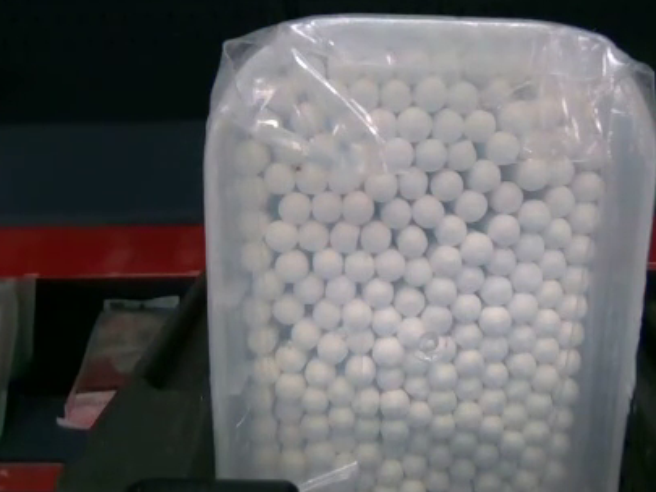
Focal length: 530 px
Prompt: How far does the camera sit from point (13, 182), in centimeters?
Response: 43.1

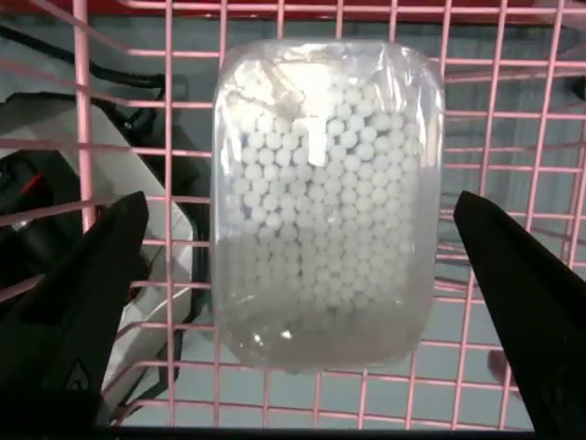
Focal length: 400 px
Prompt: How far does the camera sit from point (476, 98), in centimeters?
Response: 75.6

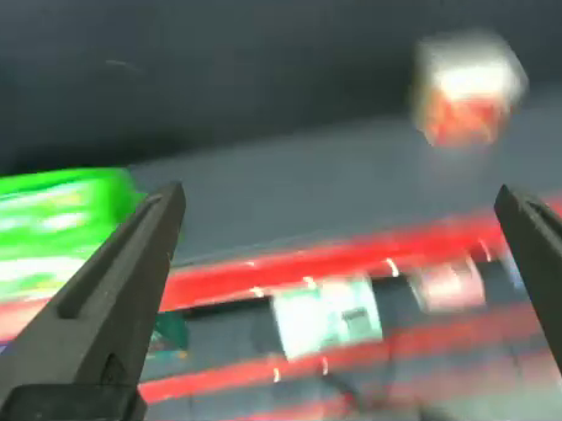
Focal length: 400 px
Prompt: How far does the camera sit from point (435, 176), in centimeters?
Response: 41.0

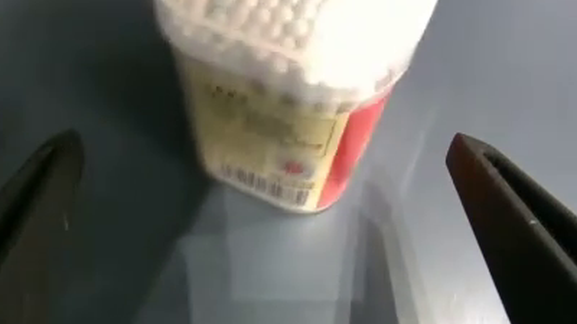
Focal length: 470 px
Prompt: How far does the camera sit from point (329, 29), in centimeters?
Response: 10.0

